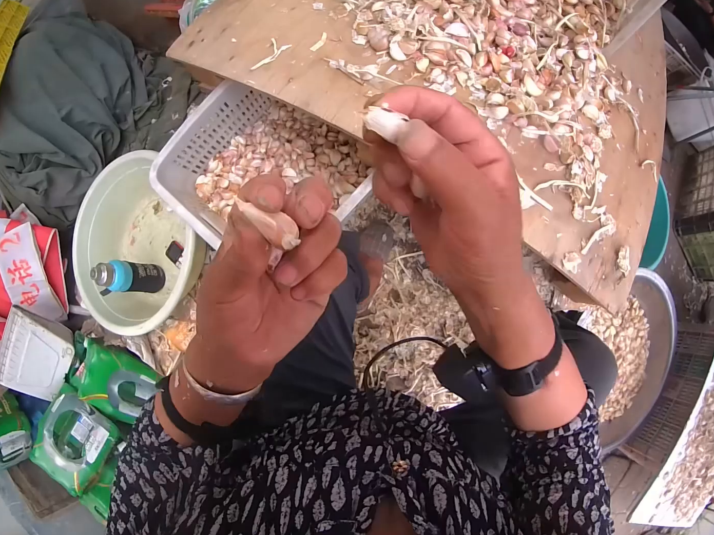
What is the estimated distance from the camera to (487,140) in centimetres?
14.0

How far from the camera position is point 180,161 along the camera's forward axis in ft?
1.80

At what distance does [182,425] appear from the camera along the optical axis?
0.730ft

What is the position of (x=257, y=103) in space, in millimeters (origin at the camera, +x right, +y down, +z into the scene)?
(-232, -376, 632)

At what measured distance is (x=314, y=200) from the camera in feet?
0.48

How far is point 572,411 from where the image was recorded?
214 millimetres

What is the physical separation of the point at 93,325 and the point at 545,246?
1.04 metres

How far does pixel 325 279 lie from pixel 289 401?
0.903 feet

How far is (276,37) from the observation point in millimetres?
384

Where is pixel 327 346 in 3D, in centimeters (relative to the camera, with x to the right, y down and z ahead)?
(-3.6, 9.5, 37.1)

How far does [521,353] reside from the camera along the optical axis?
0.654 feet

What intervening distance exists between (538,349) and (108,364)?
882mm

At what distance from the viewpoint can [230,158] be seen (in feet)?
2.12

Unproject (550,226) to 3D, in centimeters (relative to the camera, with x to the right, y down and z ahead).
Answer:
(25.9, -5.5, 36.4)

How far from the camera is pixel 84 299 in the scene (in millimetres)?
635
